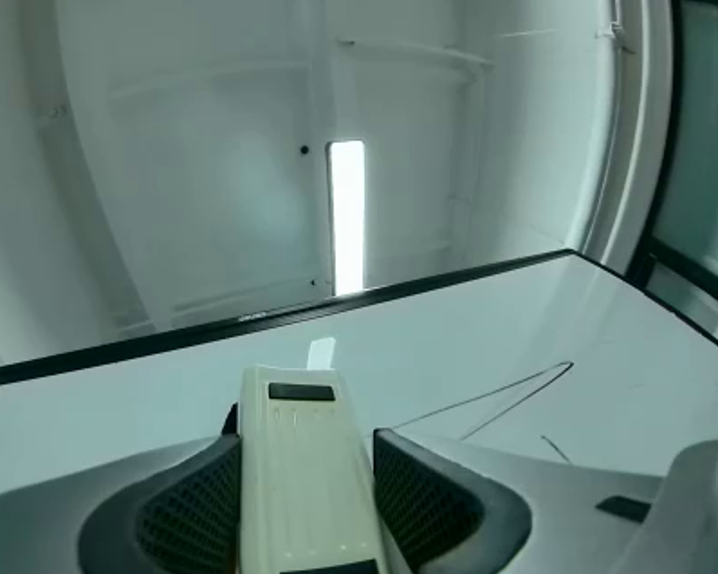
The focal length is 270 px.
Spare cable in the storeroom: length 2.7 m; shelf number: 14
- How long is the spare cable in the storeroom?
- 2.7 m
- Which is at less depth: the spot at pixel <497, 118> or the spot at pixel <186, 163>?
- the spot at pixel <186, 163>
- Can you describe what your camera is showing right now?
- A cream-coloured object with dark patches sits between two dark, textured gripper fingers in front of a glossy white board with a black frame and some dark marker lines, with a pale ceiling and a bright light beyond.
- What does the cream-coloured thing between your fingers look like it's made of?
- It looks like hard, smooth plastic.
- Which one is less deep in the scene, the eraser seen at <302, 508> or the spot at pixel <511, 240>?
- the eraser seen at <302, 508>
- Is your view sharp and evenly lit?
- No, it's a bit soft, and one bright light is washed out to plain white.
